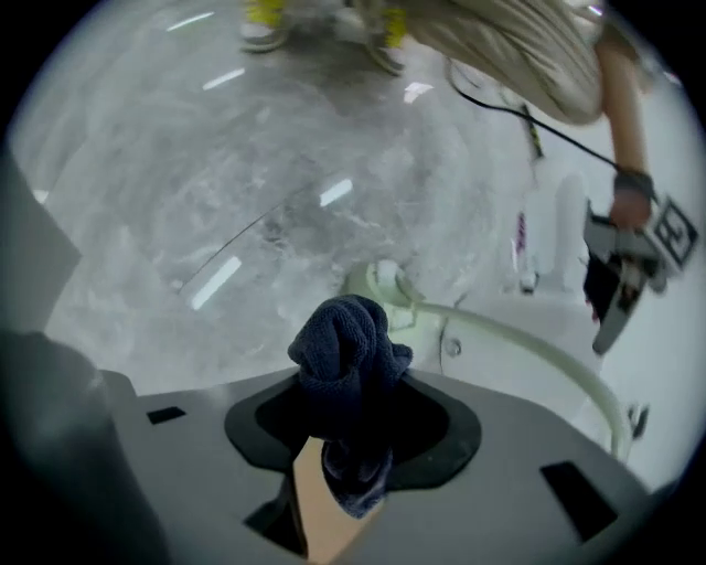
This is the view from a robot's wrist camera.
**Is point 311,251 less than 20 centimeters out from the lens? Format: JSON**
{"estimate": false}

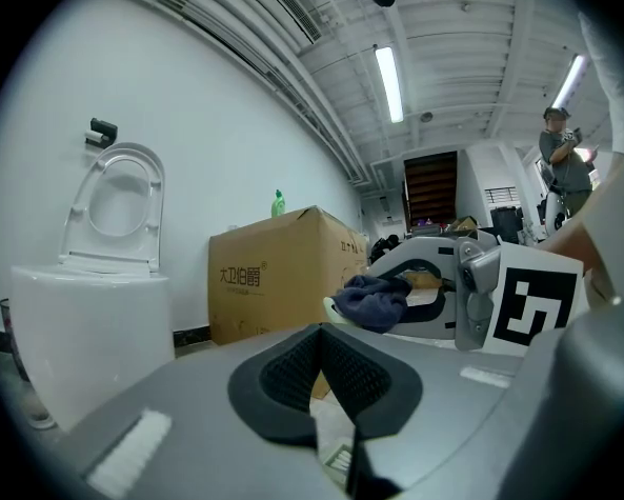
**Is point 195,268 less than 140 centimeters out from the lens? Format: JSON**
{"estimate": true}

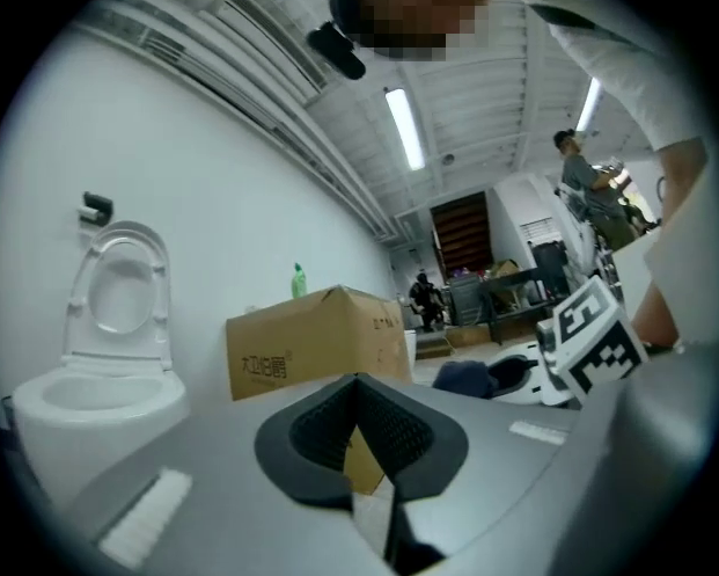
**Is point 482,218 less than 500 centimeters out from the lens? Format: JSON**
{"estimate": true}

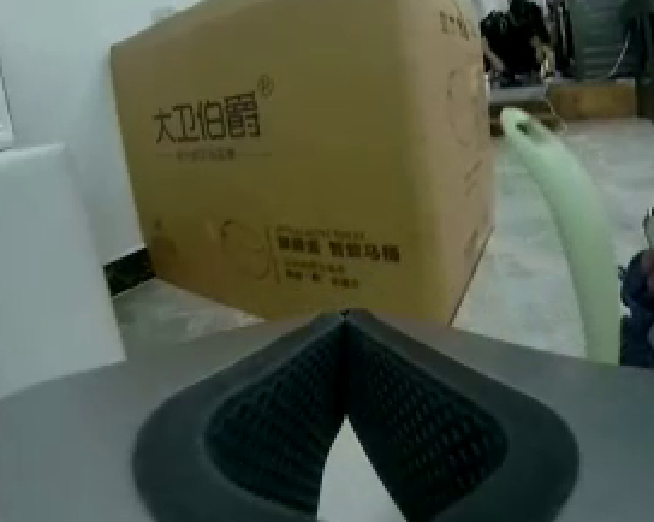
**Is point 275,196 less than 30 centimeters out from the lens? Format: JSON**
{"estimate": false}

